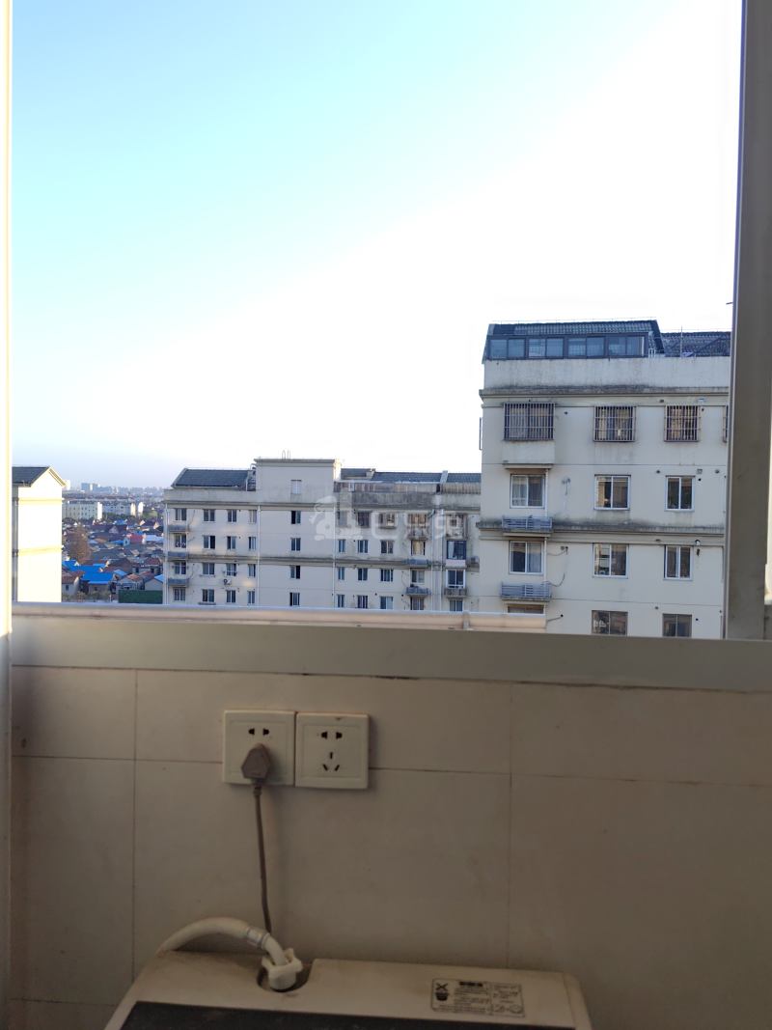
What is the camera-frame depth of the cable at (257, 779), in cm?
93.6
